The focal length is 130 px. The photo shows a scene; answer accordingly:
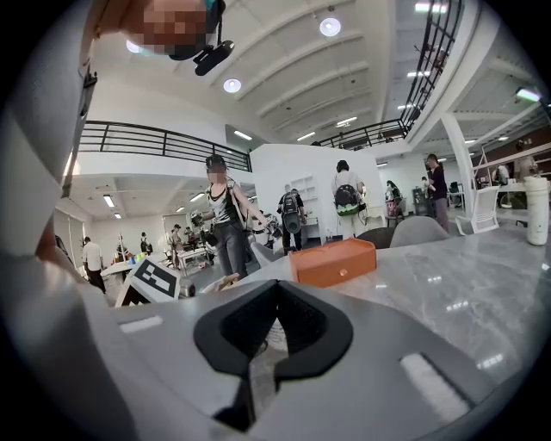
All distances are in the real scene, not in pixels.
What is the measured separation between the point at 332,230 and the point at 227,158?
3981 mm

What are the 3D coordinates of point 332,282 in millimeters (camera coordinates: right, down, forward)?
(144, 175, 312)

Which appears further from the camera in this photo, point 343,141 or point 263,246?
point 343,141

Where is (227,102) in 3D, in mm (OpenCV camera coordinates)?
(-2077, -4619, 4072)

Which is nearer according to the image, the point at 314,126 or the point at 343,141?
the point at 343,141

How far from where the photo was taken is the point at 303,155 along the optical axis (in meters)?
3.494

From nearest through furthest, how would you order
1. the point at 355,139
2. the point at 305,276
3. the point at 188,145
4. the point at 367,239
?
the point at 305,276, the point at 367,239, the point at 188,145, the point at 355,139

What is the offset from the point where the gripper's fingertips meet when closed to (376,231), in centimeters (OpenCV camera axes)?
(83.1, 7.1, 83.7)

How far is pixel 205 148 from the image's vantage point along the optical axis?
337.4 cm

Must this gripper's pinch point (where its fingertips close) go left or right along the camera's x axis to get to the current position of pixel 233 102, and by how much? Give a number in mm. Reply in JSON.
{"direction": "left", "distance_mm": 1900}

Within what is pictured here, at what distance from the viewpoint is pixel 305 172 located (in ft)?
11.606

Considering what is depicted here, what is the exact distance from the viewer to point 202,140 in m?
3.191

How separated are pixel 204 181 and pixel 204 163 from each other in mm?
581

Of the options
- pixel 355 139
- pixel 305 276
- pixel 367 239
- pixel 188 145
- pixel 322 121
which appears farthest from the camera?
pixel 322 121

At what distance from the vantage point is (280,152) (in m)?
3.871

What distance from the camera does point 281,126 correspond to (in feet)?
20.475

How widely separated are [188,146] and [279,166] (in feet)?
8.961

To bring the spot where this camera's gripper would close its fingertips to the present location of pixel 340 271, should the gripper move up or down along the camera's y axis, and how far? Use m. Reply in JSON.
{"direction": "down", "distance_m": 0.093}

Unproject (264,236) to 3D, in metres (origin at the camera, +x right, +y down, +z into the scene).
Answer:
(-0.385, 0.539, 3.497)

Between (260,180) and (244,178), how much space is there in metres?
0.553

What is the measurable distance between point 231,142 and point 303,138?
14.326 feet

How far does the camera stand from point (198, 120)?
3.197 meters

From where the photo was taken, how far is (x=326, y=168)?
325.7 cm

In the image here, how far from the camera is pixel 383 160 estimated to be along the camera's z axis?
407.7 centimetres

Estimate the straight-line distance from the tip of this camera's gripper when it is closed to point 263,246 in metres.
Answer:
1.005

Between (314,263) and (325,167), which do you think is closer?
(314,263)

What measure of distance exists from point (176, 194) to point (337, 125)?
27.403 ft
